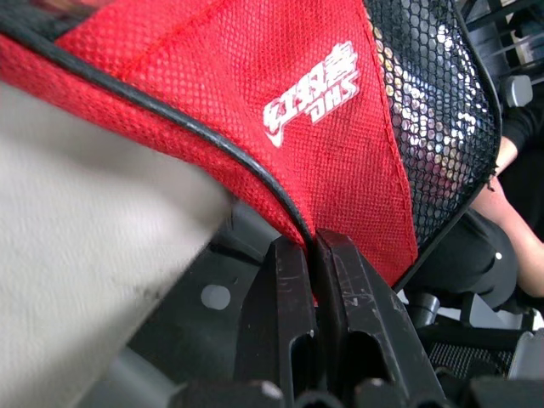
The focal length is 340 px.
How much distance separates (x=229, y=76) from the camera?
79 mm

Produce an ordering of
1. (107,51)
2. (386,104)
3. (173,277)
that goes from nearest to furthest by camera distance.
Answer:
(107,51) → (173,277) → (386,104)

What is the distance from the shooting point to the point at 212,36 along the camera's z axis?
0.248ft

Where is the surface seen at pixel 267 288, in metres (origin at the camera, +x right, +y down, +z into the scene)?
(-0.001, 0.017, 0.071)

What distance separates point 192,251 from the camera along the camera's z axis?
87mm

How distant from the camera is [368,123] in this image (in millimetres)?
114

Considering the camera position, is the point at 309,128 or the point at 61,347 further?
the point at 309,128

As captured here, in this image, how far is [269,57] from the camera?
9.2 centimetres

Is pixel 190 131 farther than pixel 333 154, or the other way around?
pixel 333 154

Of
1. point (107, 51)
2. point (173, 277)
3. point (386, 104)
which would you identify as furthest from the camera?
point (386, 104)

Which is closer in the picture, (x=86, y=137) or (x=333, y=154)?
(x=86, y=137)

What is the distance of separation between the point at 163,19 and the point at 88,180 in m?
0.037

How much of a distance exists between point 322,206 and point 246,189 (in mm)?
39

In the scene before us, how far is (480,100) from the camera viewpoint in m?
0.146

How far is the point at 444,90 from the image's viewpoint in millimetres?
137

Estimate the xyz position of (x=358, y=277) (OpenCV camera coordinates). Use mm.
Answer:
(19, 15, 72)

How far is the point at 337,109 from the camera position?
0.108 m

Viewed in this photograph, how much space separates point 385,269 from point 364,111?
0.204ft

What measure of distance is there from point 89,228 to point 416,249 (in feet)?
0.390

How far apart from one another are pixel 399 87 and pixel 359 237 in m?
0.060

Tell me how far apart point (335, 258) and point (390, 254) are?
0.065 meters

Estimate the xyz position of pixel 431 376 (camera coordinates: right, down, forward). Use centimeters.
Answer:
(2.7, 2.9, 5.6)

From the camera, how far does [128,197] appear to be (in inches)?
3.04
